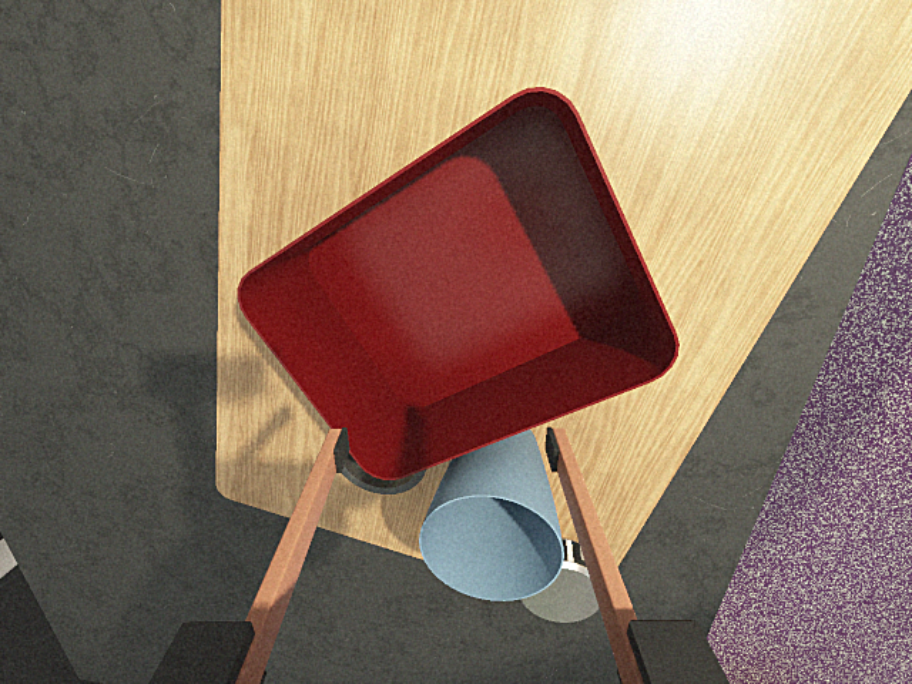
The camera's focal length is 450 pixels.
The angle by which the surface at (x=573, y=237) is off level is 0°.
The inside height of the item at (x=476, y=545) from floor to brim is 11 centimetres.
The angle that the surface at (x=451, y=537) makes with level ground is 83°.
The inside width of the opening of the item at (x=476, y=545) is 10 centimetres.
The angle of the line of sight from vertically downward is 26°.
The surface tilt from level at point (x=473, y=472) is 84°.
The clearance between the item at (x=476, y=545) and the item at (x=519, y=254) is 2 centimetres.
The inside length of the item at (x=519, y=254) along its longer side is 22 centimetres.
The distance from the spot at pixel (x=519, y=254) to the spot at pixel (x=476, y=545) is 24 centimetres.
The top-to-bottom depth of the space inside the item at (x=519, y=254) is 10 centimetres.
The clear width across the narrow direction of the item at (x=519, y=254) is 17 centimetres.
